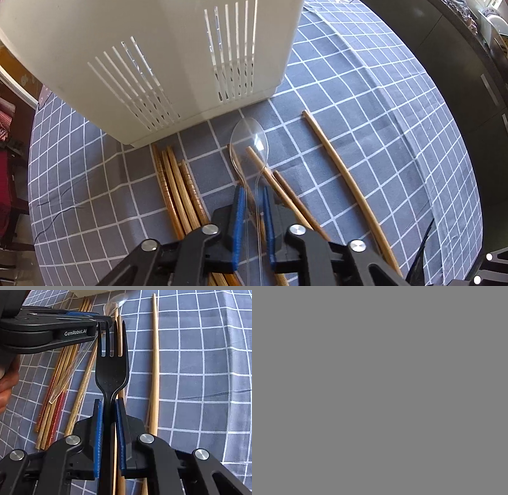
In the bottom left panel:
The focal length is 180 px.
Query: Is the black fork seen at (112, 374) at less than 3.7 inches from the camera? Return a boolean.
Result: False
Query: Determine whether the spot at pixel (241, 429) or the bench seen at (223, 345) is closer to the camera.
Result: The spot at pixel (241, 429).
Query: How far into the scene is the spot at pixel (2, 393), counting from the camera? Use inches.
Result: 5.5 inches.
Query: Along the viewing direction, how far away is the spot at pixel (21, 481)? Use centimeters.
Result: 5.8 centimeters.
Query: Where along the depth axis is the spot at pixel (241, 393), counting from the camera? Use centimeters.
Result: 14.6 centimeters.
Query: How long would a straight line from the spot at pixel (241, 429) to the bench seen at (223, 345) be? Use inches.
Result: 3.4 inches.
